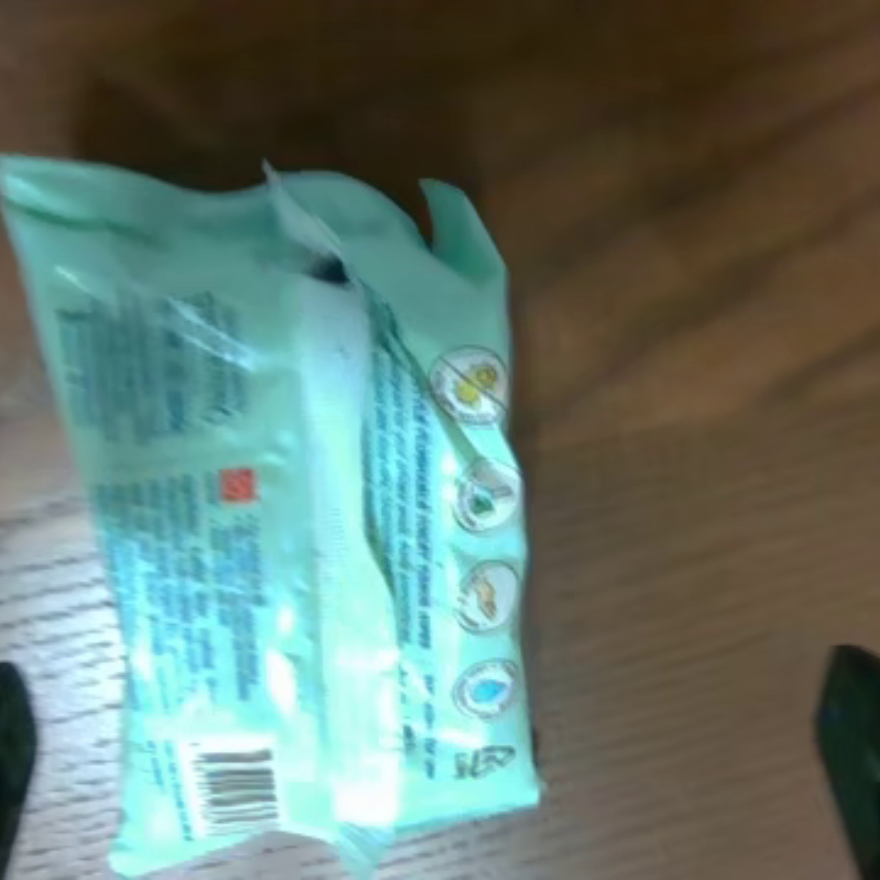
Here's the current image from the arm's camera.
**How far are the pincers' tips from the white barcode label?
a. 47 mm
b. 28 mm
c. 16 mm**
a

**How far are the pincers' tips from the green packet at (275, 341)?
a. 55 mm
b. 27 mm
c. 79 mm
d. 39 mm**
a

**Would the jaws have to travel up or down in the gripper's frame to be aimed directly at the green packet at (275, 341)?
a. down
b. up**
b

